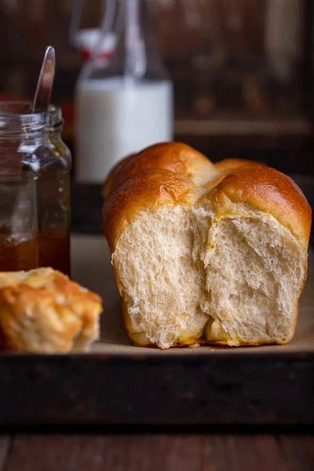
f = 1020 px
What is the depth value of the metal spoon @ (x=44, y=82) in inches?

24.6

